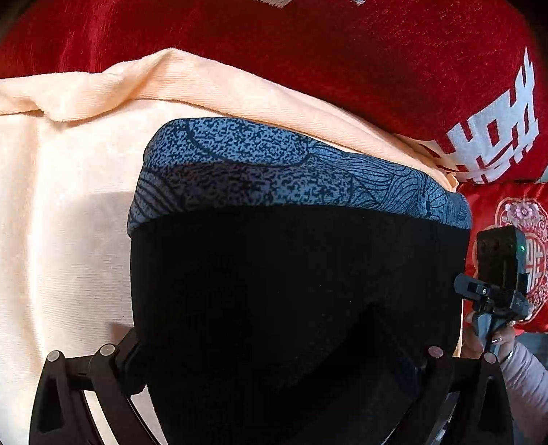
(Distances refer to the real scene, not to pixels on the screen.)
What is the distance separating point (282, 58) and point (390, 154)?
169 mm

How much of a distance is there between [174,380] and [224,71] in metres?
0.18

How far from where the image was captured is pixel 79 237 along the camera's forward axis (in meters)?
0.10

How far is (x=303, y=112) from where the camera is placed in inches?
6.73

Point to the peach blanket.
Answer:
[51,208]

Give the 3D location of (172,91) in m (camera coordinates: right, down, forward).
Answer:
(-0.067, -0.089, 0.122)

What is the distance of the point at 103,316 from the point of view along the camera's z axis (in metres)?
0.10

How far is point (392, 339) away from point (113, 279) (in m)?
0.15

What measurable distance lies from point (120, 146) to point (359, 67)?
17.3cm

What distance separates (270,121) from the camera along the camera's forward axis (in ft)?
0.53

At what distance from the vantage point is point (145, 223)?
0.278ft

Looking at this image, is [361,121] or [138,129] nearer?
[138,129]

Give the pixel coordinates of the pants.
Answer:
(287, 281)

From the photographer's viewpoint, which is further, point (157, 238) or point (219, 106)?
point (219, 106)

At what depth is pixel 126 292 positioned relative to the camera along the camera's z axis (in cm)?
10.8

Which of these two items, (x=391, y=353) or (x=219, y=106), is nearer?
(x=391, y=353)

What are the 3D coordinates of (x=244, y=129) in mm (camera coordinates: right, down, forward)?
(-14, -45, 101)

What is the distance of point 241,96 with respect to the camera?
0.14m

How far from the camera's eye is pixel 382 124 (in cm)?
21.1
